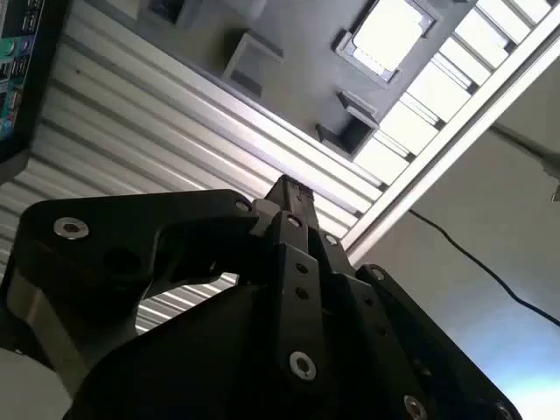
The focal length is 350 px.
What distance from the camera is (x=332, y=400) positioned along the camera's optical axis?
67 mm

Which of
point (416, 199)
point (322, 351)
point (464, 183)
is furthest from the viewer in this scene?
point (464, 183)

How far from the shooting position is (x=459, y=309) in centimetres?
161.1

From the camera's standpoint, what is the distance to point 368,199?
14.52 inches

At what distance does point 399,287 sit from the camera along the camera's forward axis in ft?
0.376

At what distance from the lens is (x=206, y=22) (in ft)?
0.890

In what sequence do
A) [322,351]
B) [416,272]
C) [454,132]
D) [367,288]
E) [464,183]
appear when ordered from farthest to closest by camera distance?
[416,272]
[464,183]
[454,132]
[367,288]
[322,351]

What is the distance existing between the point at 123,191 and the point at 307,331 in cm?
33.2

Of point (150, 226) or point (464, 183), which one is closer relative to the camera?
point (150, 226)

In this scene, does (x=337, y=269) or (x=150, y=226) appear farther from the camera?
(x=337, y=269)

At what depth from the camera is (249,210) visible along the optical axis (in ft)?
0.368

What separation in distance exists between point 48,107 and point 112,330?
1.045 ft

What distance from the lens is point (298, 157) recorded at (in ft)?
1.118

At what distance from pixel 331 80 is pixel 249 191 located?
134 mm

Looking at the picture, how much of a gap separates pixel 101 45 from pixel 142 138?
8.2 cm

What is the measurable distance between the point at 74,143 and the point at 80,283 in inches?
12.40

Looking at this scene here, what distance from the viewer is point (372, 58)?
273mm

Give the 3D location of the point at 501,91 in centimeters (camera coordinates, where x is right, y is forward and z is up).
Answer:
(20.2, 31.1, 10.7)

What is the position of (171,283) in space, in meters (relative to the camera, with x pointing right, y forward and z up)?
(-0.030, 0.097, -0.021)

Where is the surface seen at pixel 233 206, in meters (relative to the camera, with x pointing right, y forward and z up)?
(-0.014, 0.106, 0.001)

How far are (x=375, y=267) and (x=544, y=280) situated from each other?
5.983ft

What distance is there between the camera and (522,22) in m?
0.280

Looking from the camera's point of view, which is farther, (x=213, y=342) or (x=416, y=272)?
(x=416, y=272)
